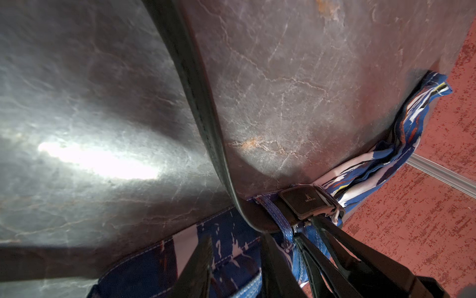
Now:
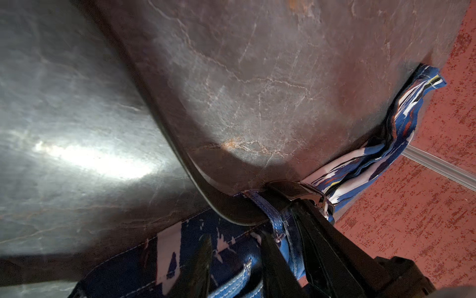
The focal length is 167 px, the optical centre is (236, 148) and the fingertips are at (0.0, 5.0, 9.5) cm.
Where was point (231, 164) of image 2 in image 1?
[250, 163]
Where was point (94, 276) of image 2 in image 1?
[112, 274]
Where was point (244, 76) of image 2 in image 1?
[272, 75]
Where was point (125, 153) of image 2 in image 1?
[157, 146]
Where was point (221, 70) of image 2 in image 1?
[251, 68]
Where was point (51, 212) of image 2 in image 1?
[82, 204]
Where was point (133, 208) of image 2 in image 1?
[156, 203]
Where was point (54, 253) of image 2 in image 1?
[78, 246]
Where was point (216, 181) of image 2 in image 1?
[234, 180]
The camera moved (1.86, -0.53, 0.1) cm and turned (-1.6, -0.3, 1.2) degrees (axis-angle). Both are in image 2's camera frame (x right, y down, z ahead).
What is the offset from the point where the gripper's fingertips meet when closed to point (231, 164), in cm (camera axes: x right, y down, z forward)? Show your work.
Match in image 1: (250, 163)
Lens distortion: small
Without the rotation = (250, 163) rotated by (1.6, 0.3, -1.2) degrees = (251, 158)
Shift in x = 251 - 231 = 20 px
Pixels from centre = 251 - 236 = 15 px
Depth = (focal length · move right - pixels from centre · move ahead) / shift = (167 · 1.86 - 15 · 0.1) / 20 = (310.62 - 1.5) / 20 = 309.12 / 20 = 15.5 cm
Right of the camera = (x - centre x) · depth / focal length = (231 - 236) · 15.5 / 167 = -0.5 cm
Down from the camera = (y - centre y) · depth / focal length = (164 - 148) · 15.5 / 167 = 1.5 cm
From the fingertips = (right, down, depth) - fingertips = (-0.5, 1.5, 15.5) - (0.0, 5.0, 9.5) = (-0.5, -3.5, 6.0) cm
Between the fingers? no
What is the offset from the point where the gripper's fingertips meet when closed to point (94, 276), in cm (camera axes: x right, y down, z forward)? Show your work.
Match in image 1: (112, 274)
Lens distortion: small
Without the rotation = (112, 274) rotated by (1.6, 0.3, -1.2) degrees = (118, 269)
Shift in x = 118 - 94 = 24 px
Pixels from centre = 118 - 236 = -118 px
Depth = (focal length · move right - pixels from centre · move ahead) / shift = (167 · 1.86 - (-118) · 0.1) / 24 = (310.62 - (-11.8)) / 24 = 322.42 / 24 = 13.4 cm
Right of the camera ≈ -11.4 cm
Down from the camera ≈ 9.6 cm
From the fingertips = (right, down, depth) - fingertips = (-11.4, 9.6, 13.4) - (0.0, 5.0, 9.5) = (-11.4, 4.6, 3.9) cm
Between the fingers? no
